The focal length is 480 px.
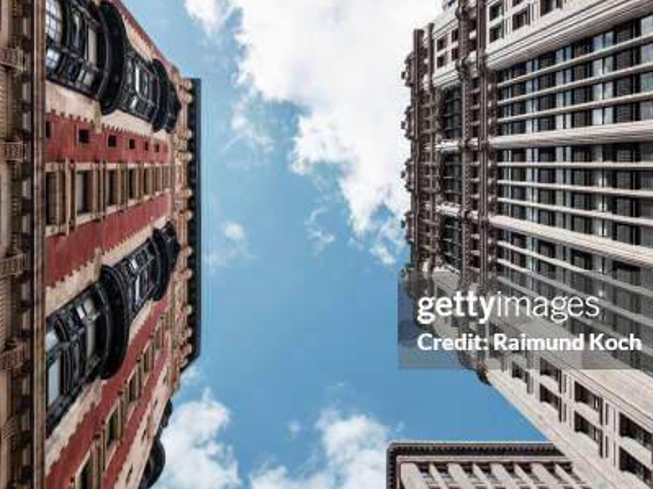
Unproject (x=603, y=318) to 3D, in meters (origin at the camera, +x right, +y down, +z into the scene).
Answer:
(15.67, 4.05, 28.56)

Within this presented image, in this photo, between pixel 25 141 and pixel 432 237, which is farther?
pixel 432 237

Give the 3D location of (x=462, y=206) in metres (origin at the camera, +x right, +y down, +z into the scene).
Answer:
(12.55, -3.66, 45.33)

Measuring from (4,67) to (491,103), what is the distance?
117ft

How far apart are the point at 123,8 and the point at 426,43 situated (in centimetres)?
3500

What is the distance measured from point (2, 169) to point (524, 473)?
60394 mm

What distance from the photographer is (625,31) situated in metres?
25.8

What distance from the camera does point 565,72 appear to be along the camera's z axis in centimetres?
3125

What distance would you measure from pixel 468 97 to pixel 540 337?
2169cm

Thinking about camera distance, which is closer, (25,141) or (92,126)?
(25,141)

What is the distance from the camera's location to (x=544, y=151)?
111 feet

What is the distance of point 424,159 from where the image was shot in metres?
55.6

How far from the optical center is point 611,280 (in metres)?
27.6

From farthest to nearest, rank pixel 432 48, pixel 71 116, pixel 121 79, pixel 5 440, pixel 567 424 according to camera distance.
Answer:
pixel 432 48 → pixel 567 424 → pixel 121 79 → pixel 71 116 → pixel 5 440

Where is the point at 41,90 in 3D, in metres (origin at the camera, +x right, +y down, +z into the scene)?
(-9.36, -5.08, 15.19)

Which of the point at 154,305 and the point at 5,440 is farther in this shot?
the point at 154,305

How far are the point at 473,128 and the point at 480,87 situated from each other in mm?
3568

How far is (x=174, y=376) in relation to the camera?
45.0 m

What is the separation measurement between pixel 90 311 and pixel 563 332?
27651 mm

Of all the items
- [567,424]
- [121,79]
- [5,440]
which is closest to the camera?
[5,440]

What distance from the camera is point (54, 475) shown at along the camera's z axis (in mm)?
18150

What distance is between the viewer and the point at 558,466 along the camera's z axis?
57.7 metres

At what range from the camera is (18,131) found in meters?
14.5
